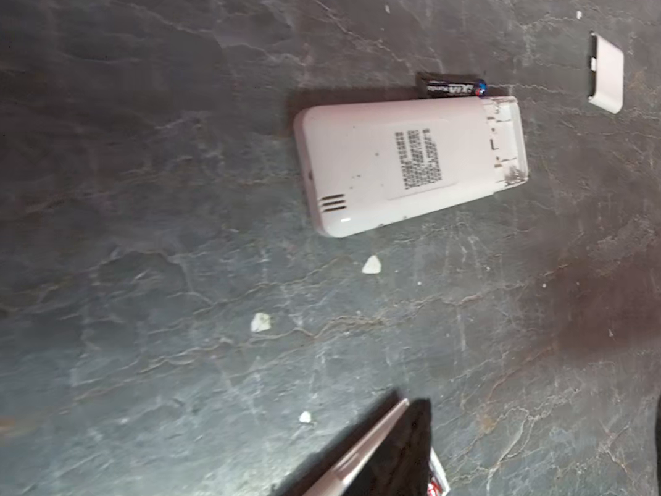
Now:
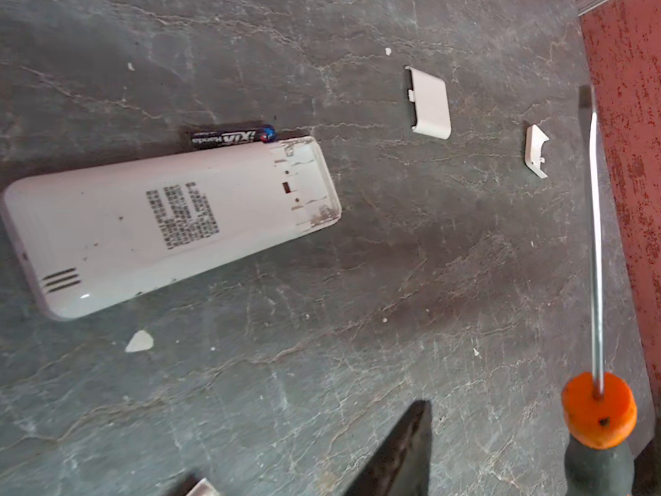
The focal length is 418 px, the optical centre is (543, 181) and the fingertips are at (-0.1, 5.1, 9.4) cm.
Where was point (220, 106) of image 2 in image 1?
[446, 56]
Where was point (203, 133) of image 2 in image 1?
[435, 81]
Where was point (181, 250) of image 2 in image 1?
[413, 191]
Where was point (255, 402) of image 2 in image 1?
[443, 338]
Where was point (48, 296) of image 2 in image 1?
[323, 214]
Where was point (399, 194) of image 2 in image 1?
[569, 164]
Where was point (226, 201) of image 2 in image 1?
[449, 151]
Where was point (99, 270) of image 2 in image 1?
[359, 199]
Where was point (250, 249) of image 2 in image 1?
[460, 199]
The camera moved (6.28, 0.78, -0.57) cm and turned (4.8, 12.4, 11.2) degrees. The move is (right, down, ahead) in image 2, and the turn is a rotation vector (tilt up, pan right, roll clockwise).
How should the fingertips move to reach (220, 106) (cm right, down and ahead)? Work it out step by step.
Match in image 1: (446, 56)
Lens distortion: small
With the camera's turn undone = (446, 56) rotated by (-4.8, -12.4, -11.2) degrees = (326, 116)
Disparity in x = 326 − 220 = 106 px
Pixels from centre = 326 − 543 = -217 px
Depth = (focal length × move right − pixels from centre × move ahead) / disparity = (418 × 6.28 − (-217) × (-0.57)) / 106 = (2625.04 − 123.69) / 106 = 2501.35 / 106 = 23.6 cm
Right of the camera ≈ -18.3 cm
Down from the camera ≈ -4.0 cm
Offset = (right, down, depth) − fingertips = (-18.3, -4.0, 23.6) − (-0.1, 5.1, 9.4) = (-18.2, -9.1, 14.2) cm
Would the fingertips close on that exact spot? no
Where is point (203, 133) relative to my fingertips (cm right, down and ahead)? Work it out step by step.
Match in image 1: (435, 81)
Lens distortion: small
With the camera's turn undone = (435, 81) rotated by (-4.8, -12.4, -11.2) degrees = (318, 144)
Disparity in x = 318 − 203 = 115 px
Pixels from centre = 318 − 543 = -225 px
Depth = (focal length × move right − pixels from centre × move ahead) / disparity = (418 × 6.28 − (-225) × (-0.57)) / 115 = (2625.04 − 128.25) / 115 = 2496.79 / 115 = 21.7 cm
Right of the camera = (x − centre x) × depth / focal length = (203 − 543) × 21.7 / 418 = -17.7 cm
Down from the camera = (y − centre y) × depth / focal length = (133 − 181) × 21.7 / 418 = -2.5 cm
Offset = (right, down, depth) − fingertips = (-17.7, -2.5, 21.7) − (-0.1, 5.1, 9.4) = (-17.6, -7.6, 12.3) cm
Would the fingertips close on that exact spot? no
